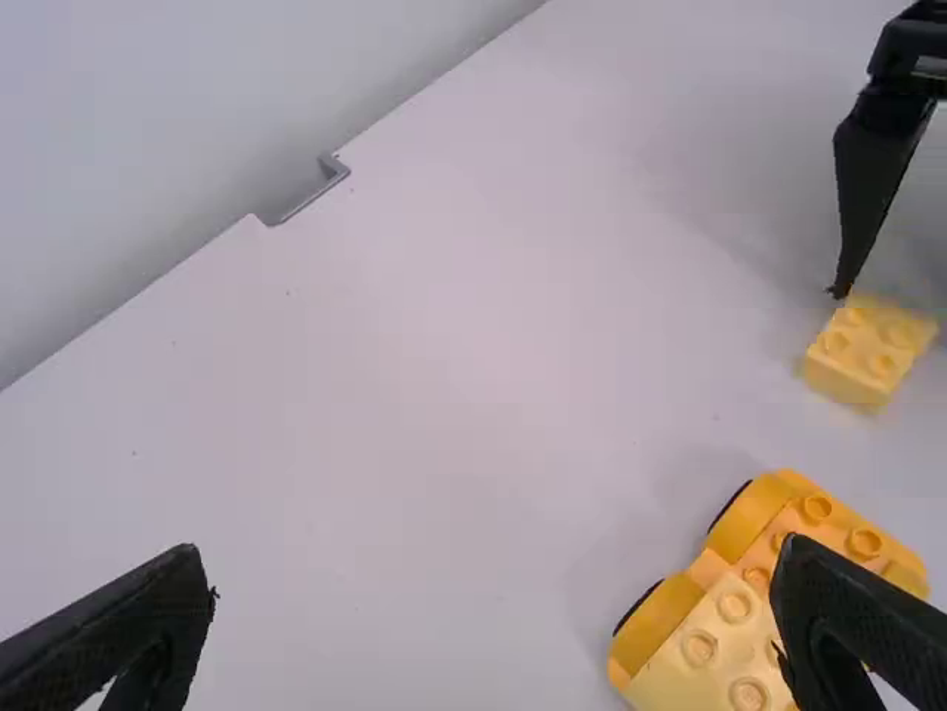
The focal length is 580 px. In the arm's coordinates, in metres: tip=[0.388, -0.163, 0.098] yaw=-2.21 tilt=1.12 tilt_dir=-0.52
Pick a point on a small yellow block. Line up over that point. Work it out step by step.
Small yellow block: pixel (860, 359)
Going straight down, the gripper lands at: (580, 686)
Error right in the image ≈ 0.119 m
Error up in the image ≈ 0.102 m
Image right, in the arm's axes = (cos(yaw), sin(yaw)) = (cos(-2.21), sin(-2.21)) = (-0.597, -0.803)
Image up, in the arm's axes = (-sin(yaw), cos(yaw)) = (0.803, -0.597)
Move = error right × image right + error up × image up = 0.119 × (-0.597, -0.803) + 0.102 × (0.803, -0.597) = (0.011, -0.156) m
Target = tip + move = (0.388, -0.163) + (0.011, -0.156) = (0.399, -0.319) m
Distance to move = √(0.011² + (-0.156)²) = 0.156 m
Lined up before the move (within 0.02 m)? 0.156 ≥ 0.02, so no
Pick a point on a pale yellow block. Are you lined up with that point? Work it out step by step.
Pale yellow block: pixel (715, 665)
Going straight down, the gripper lands at: (580, 686)
Error right in the image ≈ 0.041 m
Error up in the image ≈ -0.002 m
Image right, in the arm's axes = (cos(yaw), sin(yaw)) = (cos(-2.21), sin(-2.21)) = (-0.597, -0.803)
Image up, in the arm's axes = (-sin(yaw), cos(yaw)) = (0.803, -0.597)
Move = error right × image right + error up × image up = 0.041 × (-0.597, -0.803) + (-0.002) × (0.803, -0.597) = (-0.026, -0.032) m
Target = tip + move = (0.388, -0.163) + (-0.026, -0.032) = (0.362, -0.195) m
Distance to move = √((-0.026)² + (-0.032)²) = 0.041 m
Lined up (within 0.02 m)? 0.041 ≥ 0.02, so no
